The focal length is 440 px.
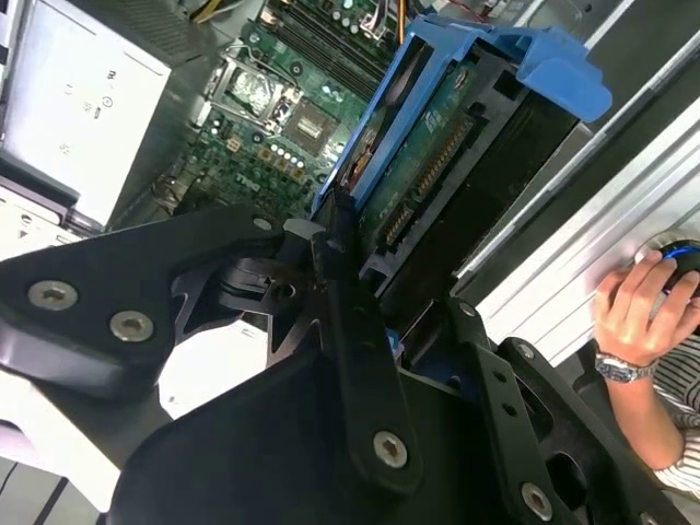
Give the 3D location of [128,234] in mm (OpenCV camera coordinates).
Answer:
(-44, -5, 87)

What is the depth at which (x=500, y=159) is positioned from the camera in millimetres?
110

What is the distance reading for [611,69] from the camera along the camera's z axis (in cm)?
31.8

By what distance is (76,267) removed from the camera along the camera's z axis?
0.074 metres

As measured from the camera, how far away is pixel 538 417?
106 mm

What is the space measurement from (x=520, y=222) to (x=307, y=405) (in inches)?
9.99

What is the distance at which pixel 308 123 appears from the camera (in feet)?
1.341

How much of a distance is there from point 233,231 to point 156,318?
0.038 m

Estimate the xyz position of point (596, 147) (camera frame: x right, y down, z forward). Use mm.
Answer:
(152, -69, 263)

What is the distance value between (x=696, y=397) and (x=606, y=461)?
865mm

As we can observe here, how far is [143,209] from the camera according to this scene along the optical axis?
0.372 metres

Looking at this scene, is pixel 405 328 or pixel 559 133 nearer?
pixel 559 133

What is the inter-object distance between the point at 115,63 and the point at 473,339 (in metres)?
0.259

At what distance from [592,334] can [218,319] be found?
0.587m

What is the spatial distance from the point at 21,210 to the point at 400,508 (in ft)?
1.099

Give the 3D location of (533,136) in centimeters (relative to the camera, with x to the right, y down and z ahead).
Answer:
(4.6, -3.0, 10.7)

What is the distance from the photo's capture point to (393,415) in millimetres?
71

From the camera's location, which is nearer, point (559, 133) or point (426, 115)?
point (559, 133)

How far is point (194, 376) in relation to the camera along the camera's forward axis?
629mm

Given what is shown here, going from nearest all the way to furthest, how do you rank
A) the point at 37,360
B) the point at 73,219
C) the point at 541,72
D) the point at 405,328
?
the point at 37,360
the point at 541,72
the point at 405,328
the point at 73,219

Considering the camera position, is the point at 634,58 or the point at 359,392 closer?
the point at 359,392

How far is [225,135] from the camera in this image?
1.353 feet

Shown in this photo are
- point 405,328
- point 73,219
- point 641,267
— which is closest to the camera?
point 405,328
